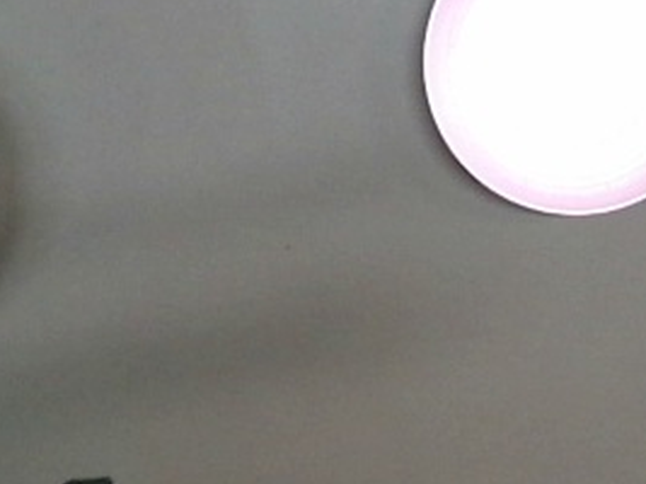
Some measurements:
How far back from the lens is the pink plate at (579, 61)? A rough figure will do.
0.59m
From this vantage point, how far off is the surface at (78, 315)? A rough figure will do.
0.67m
depth of the surface at (281, 448)
A rough figure will do.
0.68m
Depth of the surface at (405, 163) from the viewer? A rough figure will do.
0.62m
Say how far the surface at (8, 1) is from the surface at (78, 315). A rough figure will do.
0.21m
